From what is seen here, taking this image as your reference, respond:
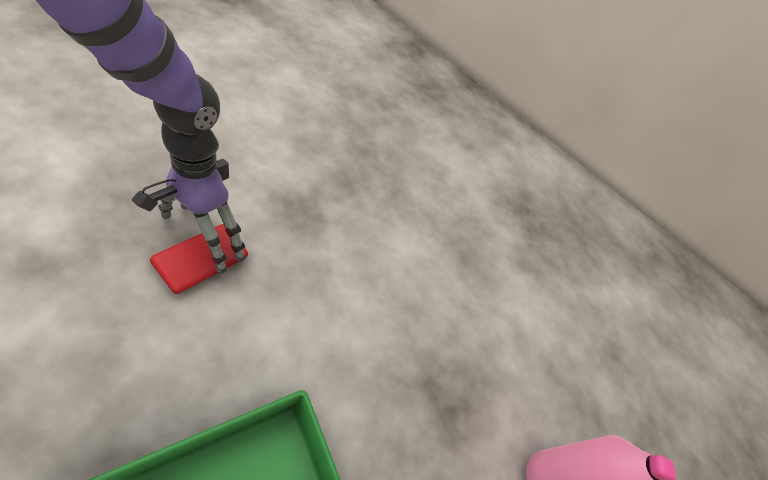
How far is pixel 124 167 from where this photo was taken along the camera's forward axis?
0.76 m

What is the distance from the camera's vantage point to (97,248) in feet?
2.17

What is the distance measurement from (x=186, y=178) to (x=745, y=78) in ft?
4.23

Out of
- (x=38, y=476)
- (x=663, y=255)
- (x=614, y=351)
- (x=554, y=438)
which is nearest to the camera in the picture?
(x=38, y=476)

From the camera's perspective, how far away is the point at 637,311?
1066 millimetres

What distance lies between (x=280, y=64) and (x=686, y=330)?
1277mm

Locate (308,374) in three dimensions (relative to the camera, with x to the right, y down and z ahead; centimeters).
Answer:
(-12.3, 22.0, 67.7)

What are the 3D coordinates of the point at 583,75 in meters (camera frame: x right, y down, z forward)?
(0.586, -0.484, 1.218)

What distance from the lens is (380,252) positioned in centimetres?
86.6

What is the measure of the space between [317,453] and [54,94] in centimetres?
80.9

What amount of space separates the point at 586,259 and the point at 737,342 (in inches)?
19.75

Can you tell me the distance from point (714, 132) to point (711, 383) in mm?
656

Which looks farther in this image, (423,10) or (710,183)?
(423,10)

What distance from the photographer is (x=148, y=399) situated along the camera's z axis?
579 millimetres

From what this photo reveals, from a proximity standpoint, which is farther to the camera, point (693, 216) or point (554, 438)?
point (693, 216)

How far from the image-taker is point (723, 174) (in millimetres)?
1159

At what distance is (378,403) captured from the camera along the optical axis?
0.69 m

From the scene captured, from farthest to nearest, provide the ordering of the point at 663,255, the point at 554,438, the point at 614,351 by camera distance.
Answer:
1. the point at 663,255
2. the point at 614,351
3. the point at 554,438

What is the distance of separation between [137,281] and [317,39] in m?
0.87

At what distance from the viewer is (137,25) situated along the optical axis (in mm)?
385

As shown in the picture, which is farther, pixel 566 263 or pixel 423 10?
pixel 423 10

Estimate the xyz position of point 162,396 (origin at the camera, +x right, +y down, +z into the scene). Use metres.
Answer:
(-0.314, 0.222, 0.587)

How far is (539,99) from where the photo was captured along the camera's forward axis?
4.348 ft
